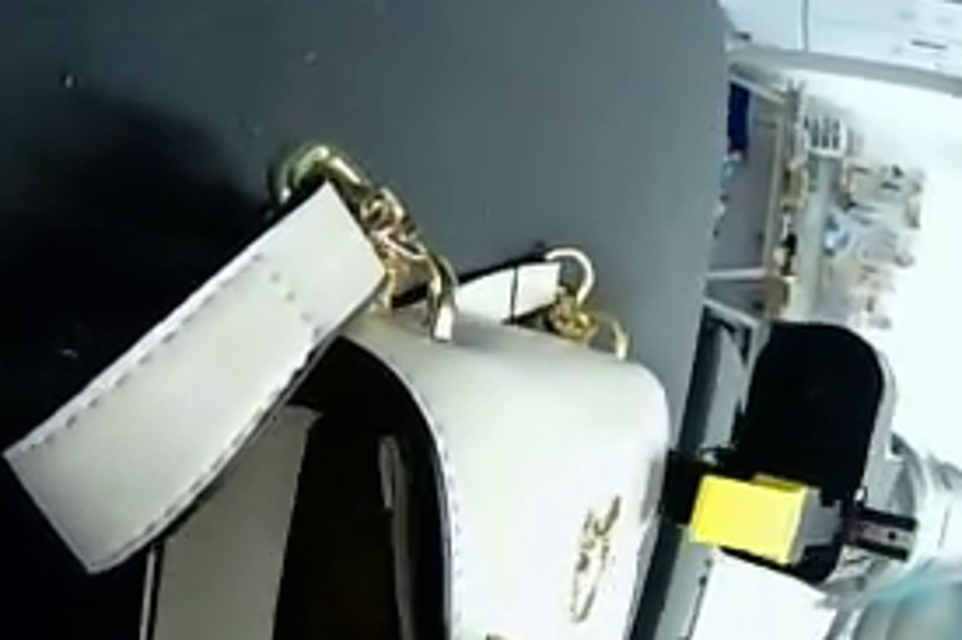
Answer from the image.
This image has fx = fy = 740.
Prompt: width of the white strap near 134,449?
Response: 1.6 cm

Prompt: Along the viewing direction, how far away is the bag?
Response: 12.5 cm

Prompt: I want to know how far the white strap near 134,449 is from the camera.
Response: 7.4 cm

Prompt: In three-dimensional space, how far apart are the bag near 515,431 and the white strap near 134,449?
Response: 6.8 cm

